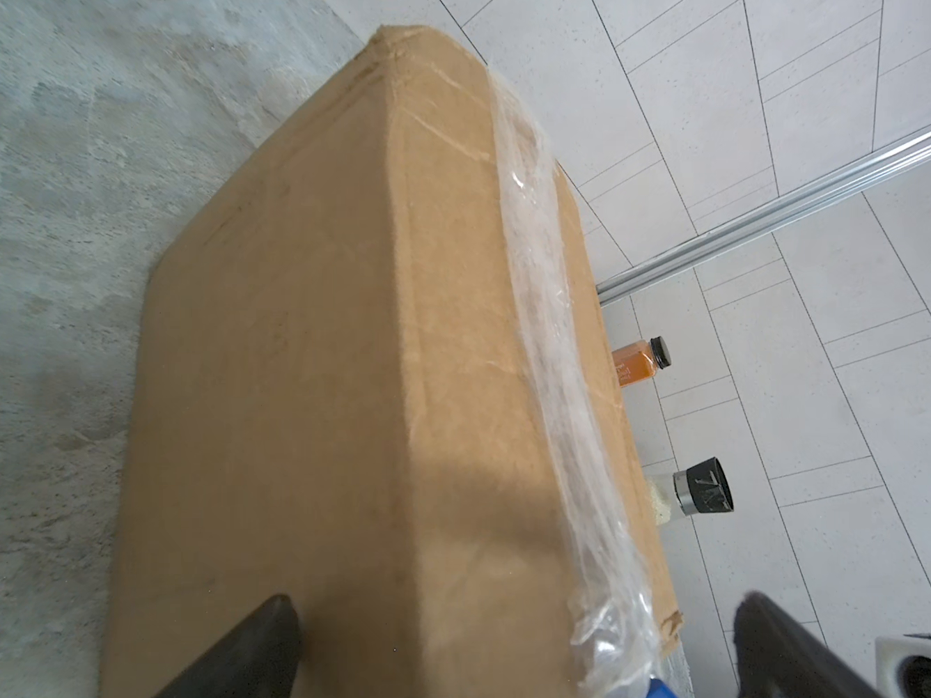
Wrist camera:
Seen from my wrist camera, is the cardboard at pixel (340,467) above or below my line, and how far? Tell me briefly.
Answer:
Should be 0.9 inches up.
What left-right shift would put the TCP in line with the cardboard? Tell me briefly.
Answer:
1.4 inches left, more or less.
What is the projected distance from the fingertips to the cardboard along the approach direction? Tell me briefly.
Answer:
0.6 inches.
